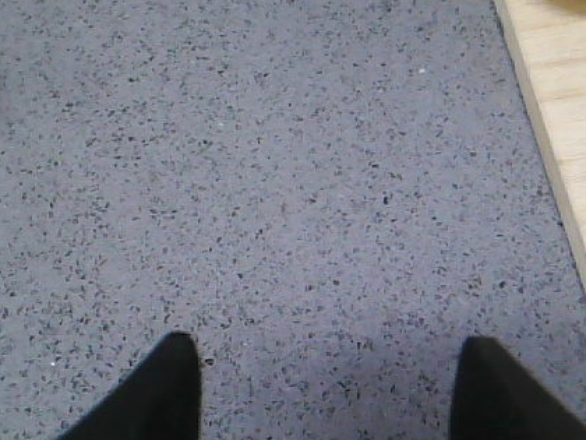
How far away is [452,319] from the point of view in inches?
11.25

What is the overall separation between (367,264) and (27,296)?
148mm

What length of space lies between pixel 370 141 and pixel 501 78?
73mm

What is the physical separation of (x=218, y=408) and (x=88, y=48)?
0.642 feet

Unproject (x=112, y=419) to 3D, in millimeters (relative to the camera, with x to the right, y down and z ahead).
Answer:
(-22, 24, 87)

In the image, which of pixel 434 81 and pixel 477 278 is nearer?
pixel 477 278

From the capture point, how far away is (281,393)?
28.1cm

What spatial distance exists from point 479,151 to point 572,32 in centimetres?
7.1

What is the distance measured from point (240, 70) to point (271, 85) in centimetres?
1.8

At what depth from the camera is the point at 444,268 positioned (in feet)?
0.966

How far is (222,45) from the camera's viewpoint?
1.153 ft

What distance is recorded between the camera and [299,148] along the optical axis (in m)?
0.324

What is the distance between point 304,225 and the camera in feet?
1.011

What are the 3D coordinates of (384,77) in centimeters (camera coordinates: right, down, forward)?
(4.5, -7.0, 33.5)

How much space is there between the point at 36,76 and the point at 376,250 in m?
0.194

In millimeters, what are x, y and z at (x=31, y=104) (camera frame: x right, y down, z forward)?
(-129, -57, 347)

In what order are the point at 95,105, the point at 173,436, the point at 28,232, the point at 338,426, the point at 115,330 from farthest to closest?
the point at 95,105
the point at 28,232
the point at 115,330
the point at 338,426
the point at 173,436

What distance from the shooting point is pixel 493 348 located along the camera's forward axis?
10.8 centimetres

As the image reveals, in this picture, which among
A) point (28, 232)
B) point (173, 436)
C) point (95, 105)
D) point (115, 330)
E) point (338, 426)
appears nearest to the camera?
point (173, 436)

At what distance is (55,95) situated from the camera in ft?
1.142

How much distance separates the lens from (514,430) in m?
0.088

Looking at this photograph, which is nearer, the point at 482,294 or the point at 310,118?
the point at 482,294
